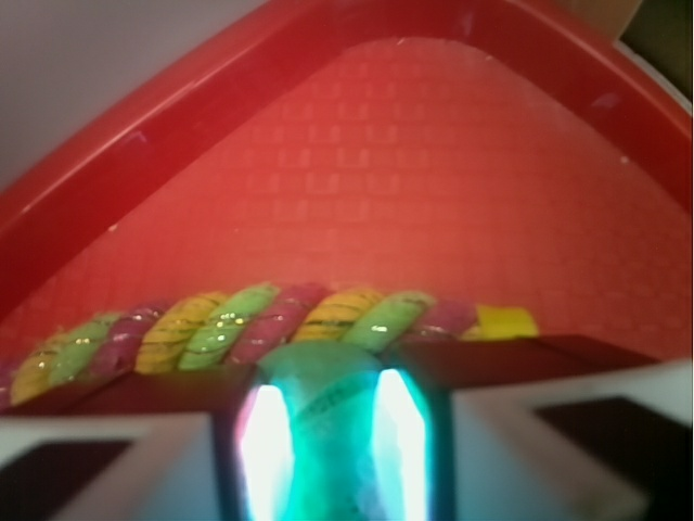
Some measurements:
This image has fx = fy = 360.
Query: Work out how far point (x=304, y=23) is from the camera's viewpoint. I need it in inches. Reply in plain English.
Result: 4.0 inches, roughly.
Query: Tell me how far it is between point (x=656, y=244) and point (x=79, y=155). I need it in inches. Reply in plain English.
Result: Just about 6.1 inches.
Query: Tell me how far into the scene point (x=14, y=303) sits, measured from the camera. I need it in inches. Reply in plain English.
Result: Somewhere near 3.5 inches.
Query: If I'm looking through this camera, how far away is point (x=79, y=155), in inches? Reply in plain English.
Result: Around 3.3 inches.
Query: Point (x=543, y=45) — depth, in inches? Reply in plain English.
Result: It's roughly 3.8 inches from the lens.
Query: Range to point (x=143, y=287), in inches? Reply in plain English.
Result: It's 3.6 inches away.
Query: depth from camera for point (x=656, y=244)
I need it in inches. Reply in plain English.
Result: It's about 3.6 inches away.
